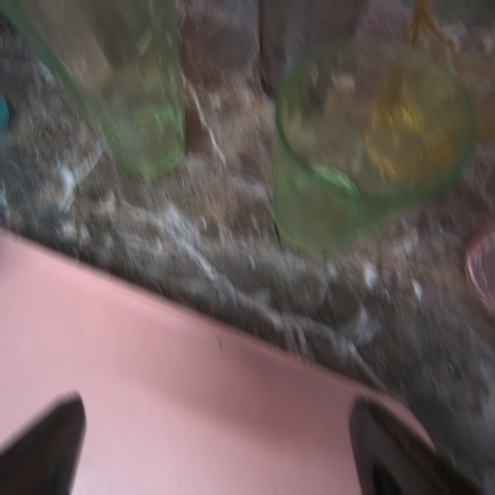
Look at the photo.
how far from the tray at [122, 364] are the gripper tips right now 10.6 centimetres
